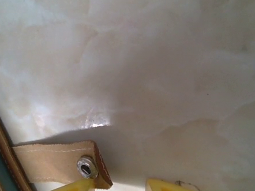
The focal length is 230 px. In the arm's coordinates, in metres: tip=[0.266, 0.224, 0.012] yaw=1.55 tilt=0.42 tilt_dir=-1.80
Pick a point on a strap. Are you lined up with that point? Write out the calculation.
Strap: at (52, 161)
Where the gripper would land: (123, 183)
Error right in the picture ≈ -0.033 m
Error up in the picture ≈ 0.004 m
Picture right, in the arm's axes = (cos(yaw), sin(yaw)) = (cos(1.55), sin(1.55)) = (0.021, 1.000)
Picture up, in the arm's axes = (-sin(yaw), cos(yaw)) = (-1.000, 0.021)
Move = error right × picture right + error up × picture up = -0.033 × (0.021, 1.000) + 0.004 × (-1.000, 0.021) = (-0.005, -0.033) m
New position = tip + move = (0.266, 0.224) + (-0.005, -0.033) = (0.261, 0.191) m
Length of the move = √((-0.005)² + (-0.033)²) = 0.033 m
Lined up (within 0.02 m)? 0.033 ≥ 0.02, so no
